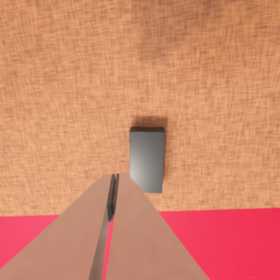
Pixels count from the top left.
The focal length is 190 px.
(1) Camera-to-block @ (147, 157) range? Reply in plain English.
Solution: Estimated at 20.7 cm.
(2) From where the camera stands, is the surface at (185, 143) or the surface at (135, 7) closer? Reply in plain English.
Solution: The surface at (135, 7), it seems.
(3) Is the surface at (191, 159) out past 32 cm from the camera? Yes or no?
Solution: No
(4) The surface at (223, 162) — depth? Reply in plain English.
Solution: Maybe 22.8 cm.
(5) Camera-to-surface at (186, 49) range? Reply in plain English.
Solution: The surface at (186, 49) sits about 19.1 cm away.
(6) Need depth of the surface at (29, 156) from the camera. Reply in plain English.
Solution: Approximately 23.6 cm.
